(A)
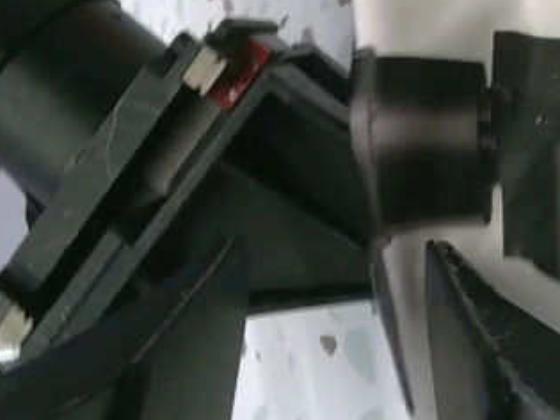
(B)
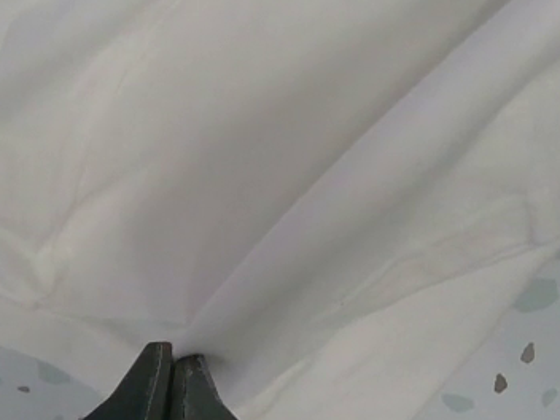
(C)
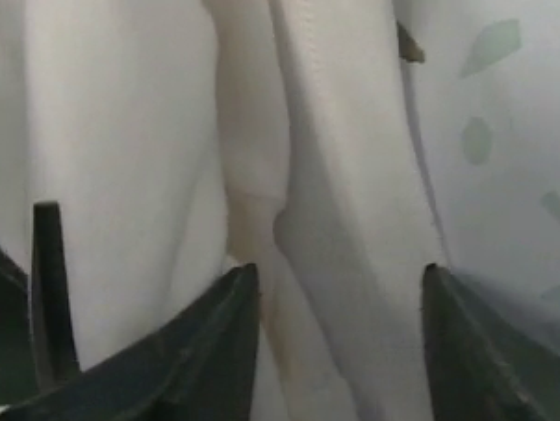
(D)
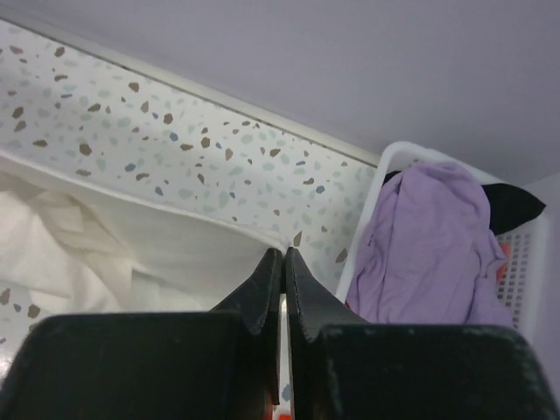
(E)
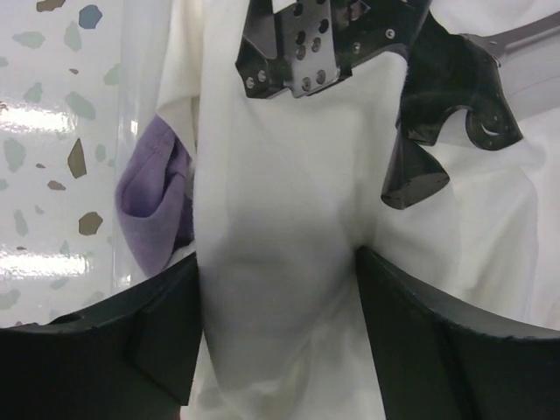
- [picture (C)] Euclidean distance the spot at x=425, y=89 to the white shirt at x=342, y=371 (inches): 2.6
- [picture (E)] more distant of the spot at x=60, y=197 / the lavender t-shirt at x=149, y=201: spot at x=60, y=197
